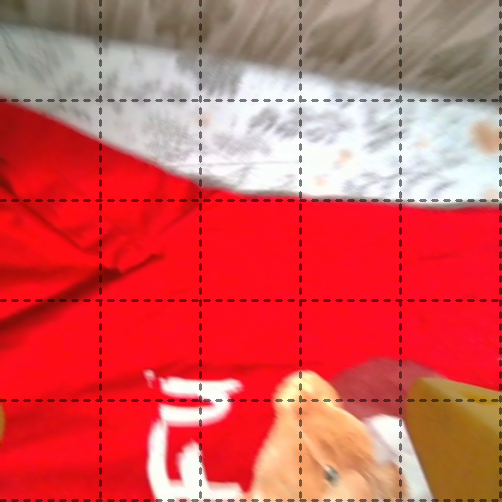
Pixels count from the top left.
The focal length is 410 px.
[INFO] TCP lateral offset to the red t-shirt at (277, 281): 0.056 metres right
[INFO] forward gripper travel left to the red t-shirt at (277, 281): 0.189 metres
